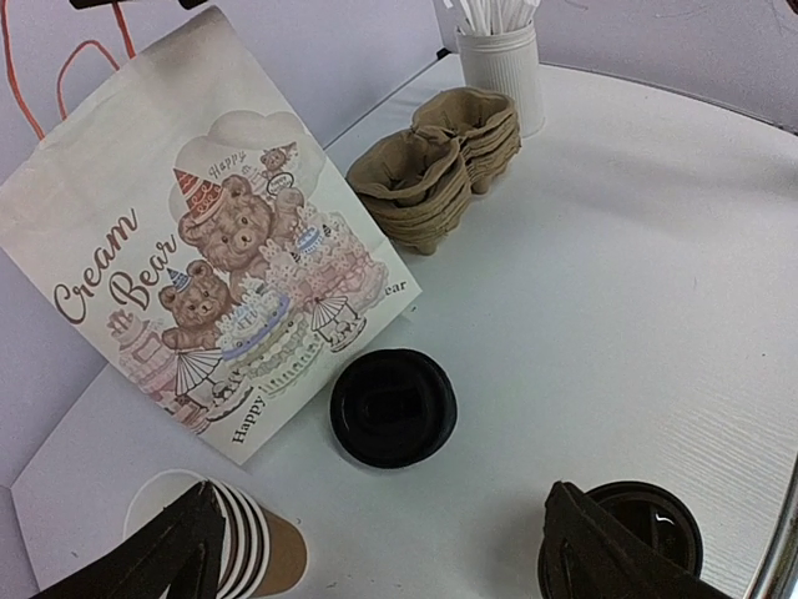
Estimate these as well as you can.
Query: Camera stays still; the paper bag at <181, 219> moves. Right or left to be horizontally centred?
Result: right
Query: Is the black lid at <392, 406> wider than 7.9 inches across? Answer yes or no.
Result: no
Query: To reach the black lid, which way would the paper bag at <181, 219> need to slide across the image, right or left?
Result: right
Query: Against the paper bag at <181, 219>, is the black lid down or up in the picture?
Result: down
